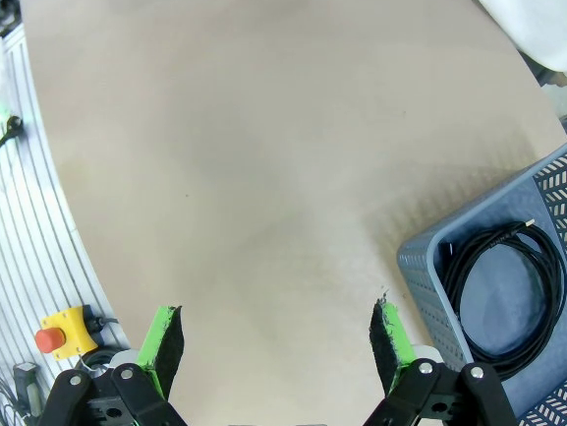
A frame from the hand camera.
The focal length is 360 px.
### What distance separates the spot at <215, 244> from the camera, in mm? Digits only.
364

### Is the distance from the camera to the spot at <241, 210> smaller than the distance from the camera to the spot at <18, 166>?
Yep

### Is the spot at <423, 145> less than 150 mm from the camera?
Nope

### With the spot at <406, 219> as zero, what's the depth of the spot at <24, 8>, in mm? Digits only.
56

### Please give distance of the spot at <255, 311> from the spot at <241, 210>. In mm, please. Digits only.
106

### Give me the range from the camera to the spot at <255, 311>. In mm, please. Digits only.
357

